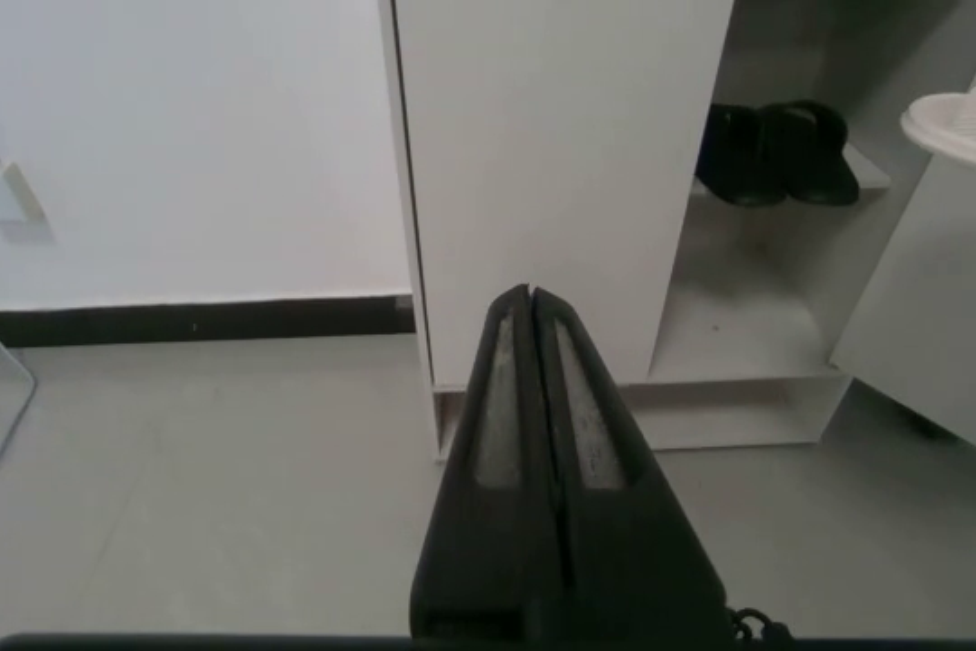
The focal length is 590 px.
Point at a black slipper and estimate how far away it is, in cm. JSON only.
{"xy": [803, 125], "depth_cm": 72.9}
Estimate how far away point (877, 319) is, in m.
0.722
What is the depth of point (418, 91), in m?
0.521
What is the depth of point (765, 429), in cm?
90.5
